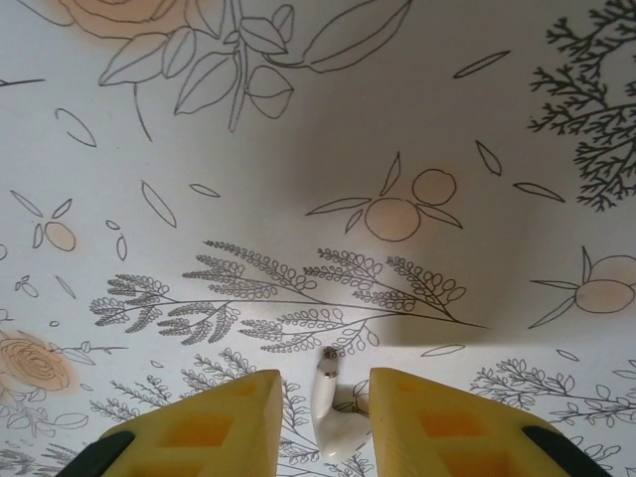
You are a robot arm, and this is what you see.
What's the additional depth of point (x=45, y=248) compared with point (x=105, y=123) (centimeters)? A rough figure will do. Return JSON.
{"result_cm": 2}

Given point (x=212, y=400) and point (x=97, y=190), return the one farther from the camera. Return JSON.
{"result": "point (x=97, y=190)"}

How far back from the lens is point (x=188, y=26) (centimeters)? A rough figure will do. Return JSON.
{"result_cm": 7}

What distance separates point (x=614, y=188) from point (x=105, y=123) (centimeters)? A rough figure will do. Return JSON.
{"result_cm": 11}

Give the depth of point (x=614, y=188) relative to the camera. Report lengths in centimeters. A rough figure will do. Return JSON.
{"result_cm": 7}

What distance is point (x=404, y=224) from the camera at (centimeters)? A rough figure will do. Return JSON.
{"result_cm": 8}

